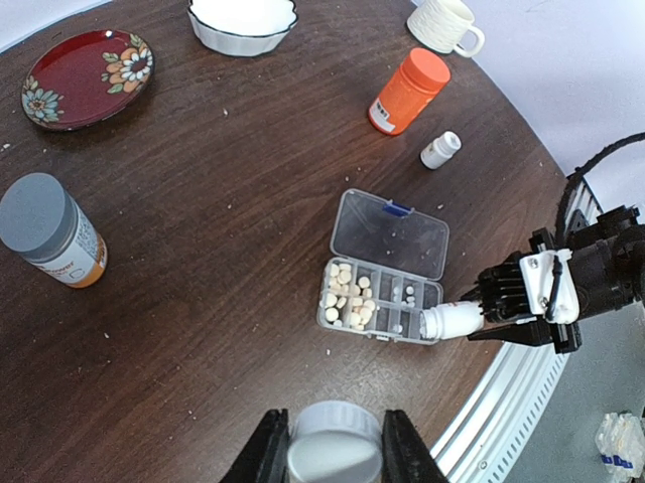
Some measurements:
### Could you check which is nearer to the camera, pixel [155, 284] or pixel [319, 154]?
Pixel [155, 284]

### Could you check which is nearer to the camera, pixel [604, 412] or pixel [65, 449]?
Pixel [65, 449]

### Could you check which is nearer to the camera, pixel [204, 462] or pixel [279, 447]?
Pixel [279, 447]

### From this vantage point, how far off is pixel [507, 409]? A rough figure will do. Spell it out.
Thirty-five centimetres

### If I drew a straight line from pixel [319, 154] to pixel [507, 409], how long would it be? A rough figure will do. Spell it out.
Thirty-eight centimetres

